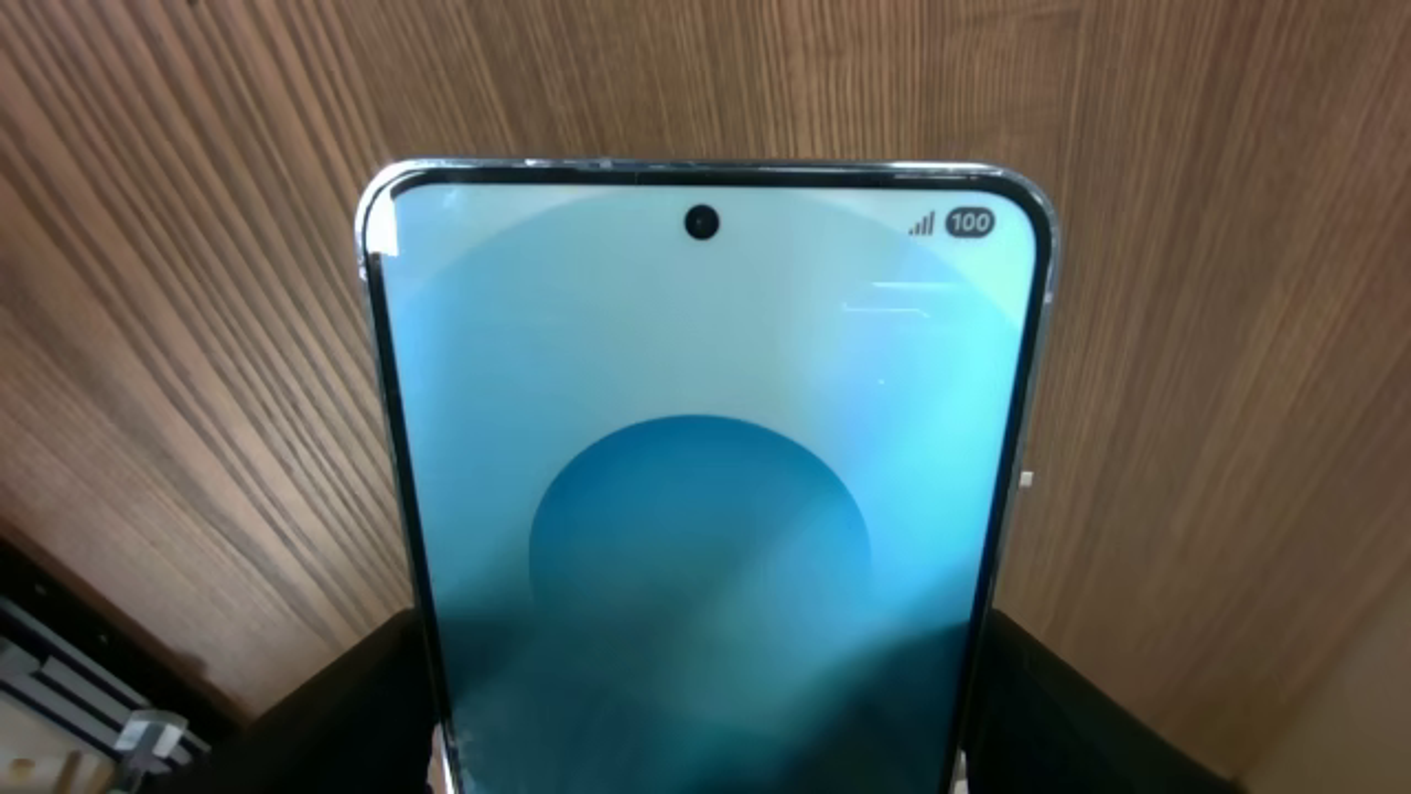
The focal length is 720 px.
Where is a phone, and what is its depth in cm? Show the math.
Pixel: (704, 398)
Opposite edges: (397, 476), (1015, 476)
Apparent size = 1015 - 397 = 618 px
True size ~ 7.1 cm
Distance = focal length * true size / apparent size = 720 * 7.1 / 618 = 8.3 cm
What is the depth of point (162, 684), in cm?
37.7
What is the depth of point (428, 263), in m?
0.075
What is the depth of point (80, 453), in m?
0.285
